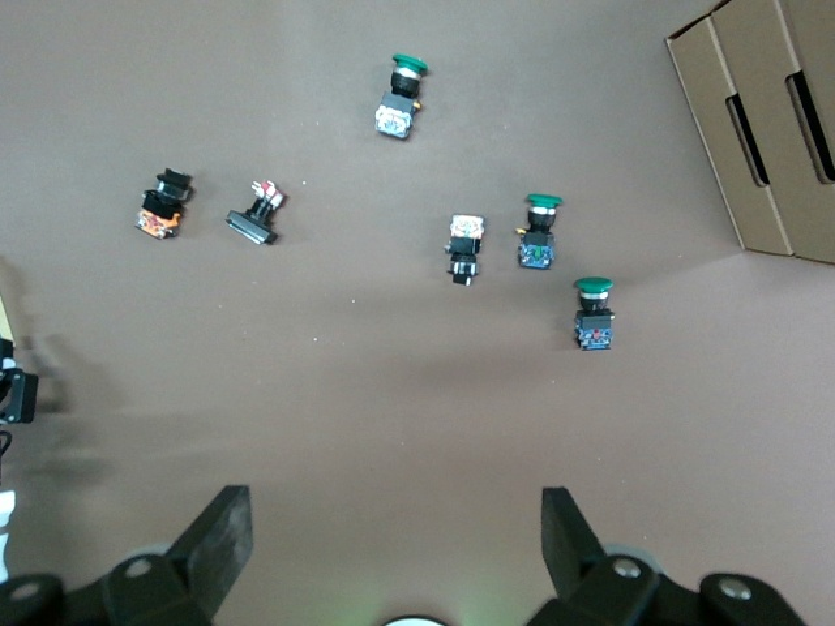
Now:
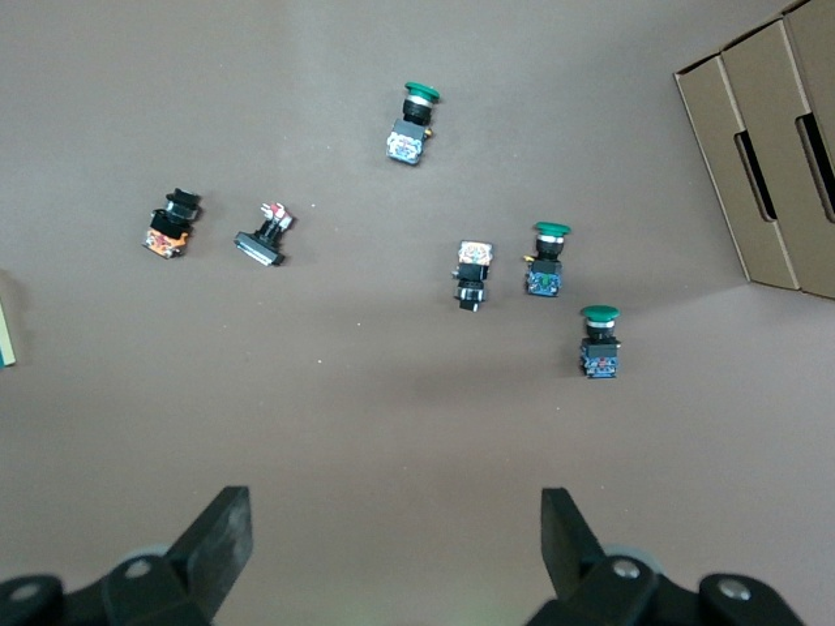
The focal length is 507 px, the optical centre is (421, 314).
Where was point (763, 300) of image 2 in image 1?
[758, 268]
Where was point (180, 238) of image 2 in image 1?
[172, 218]
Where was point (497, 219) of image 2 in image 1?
[489, 192]
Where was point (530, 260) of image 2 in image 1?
[522, 232]
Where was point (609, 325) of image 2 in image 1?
[603, 296]
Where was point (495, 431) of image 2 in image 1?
[491, 404]
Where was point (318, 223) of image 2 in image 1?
[310, 200]
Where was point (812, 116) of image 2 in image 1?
[802, 74]
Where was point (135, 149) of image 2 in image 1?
[124, 130]
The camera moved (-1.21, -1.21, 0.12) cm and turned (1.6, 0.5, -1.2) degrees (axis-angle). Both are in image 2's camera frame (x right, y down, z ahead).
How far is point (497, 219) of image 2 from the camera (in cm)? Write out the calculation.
Match in image 1: (489, 192)
Lens distortion: small
Corrected for the turn = (489, 192) rotated by (-1.6, -0.5, 1.2) degrees = (486, 208)
Shift in x = 486 - 497 = -11 px
Pixels from centre = 486 - 421 = 65 px
Depth = (focal length * move right - pixels from centre * move ahead) / shift = (507 * (-1.21) - 65 * 0.12) / (-11) = (-613.47 - 7.8) / (-11) = -621.27 / (-11) = 56.5 cm
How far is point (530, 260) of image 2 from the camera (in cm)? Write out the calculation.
Match in image 1: (522, 232)
Lens distortion: small
Corrected for the turn = (522, 232) rotated by (-1.6, -0.5, 1.2) degrees = (519, 249)
Shift in x = 519 - 530 = -11 px
Pixels from centre = 519 - 421 = 98 px
Depth = (focal length * move right - pixels from centre * move ahead) / shift = (507 * (-1.21) - 98 * 0.12) / (-11) = (-613.47 - 11.76) / (-11) = -625.23 / (-11) = 56.8 cm
